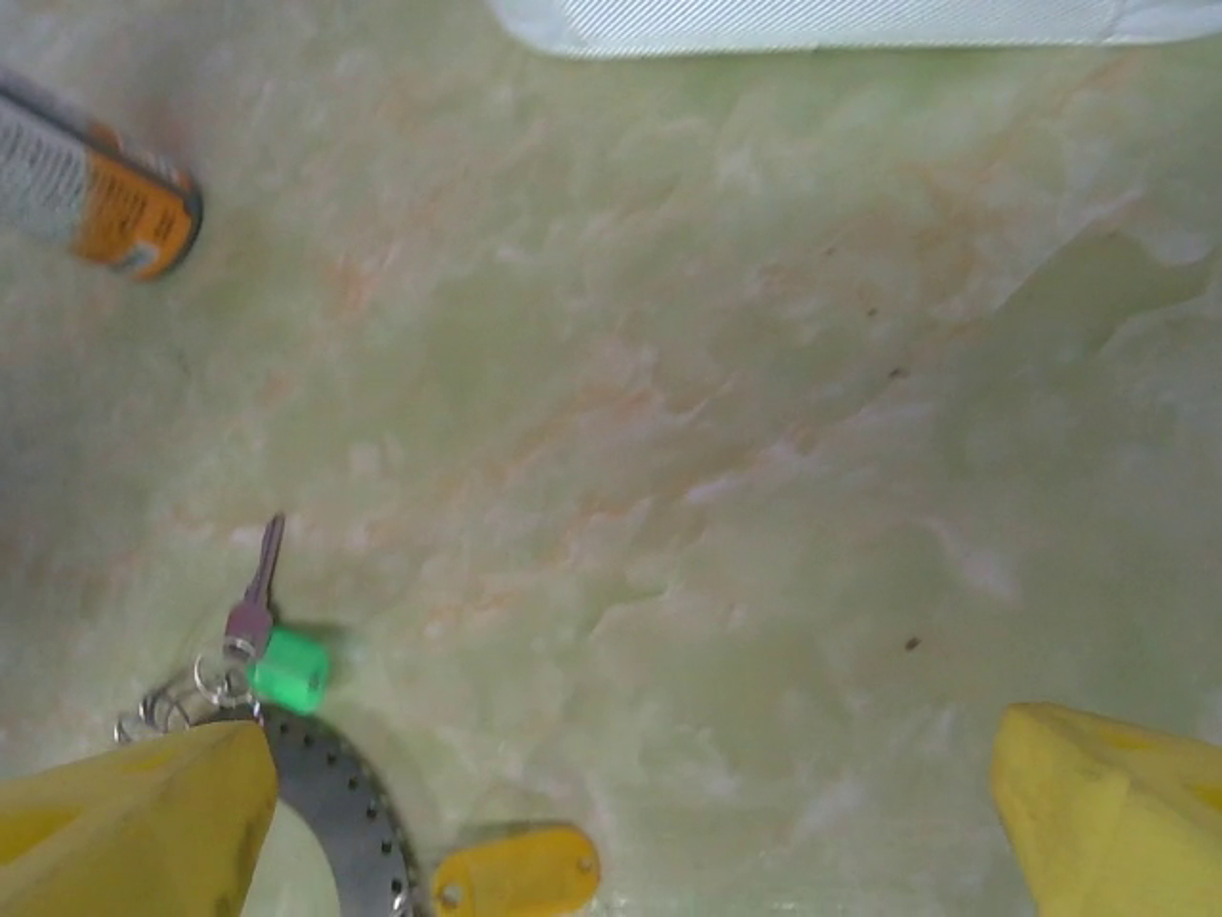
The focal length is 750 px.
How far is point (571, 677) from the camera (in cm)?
22.0
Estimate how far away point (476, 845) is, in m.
0.222
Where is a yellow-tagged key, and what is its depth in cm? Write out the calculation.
Pixel: (531, 874)
Edges: (436, 871), (598, 871)
Span in the image = 598 - 436 = 162 px
Real span ≈ 4.7 cm
Distance = focal length × real span / span in the image = 750 × 4.7 / 162 = 21.8 cm
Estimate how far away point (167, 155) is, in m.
0.332
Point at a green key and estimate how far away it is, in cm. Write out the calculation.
Pixel: (291, 673)
Edges: (278, 703), (303, 635)
Span in the image = √((303 - 278)² + (703 - 635)²) = 72 px
Real span ≈ 2.3 cm
Distance = focal length × real span / span in the image = 750 × 2.3 / 72 = 24.0 cm
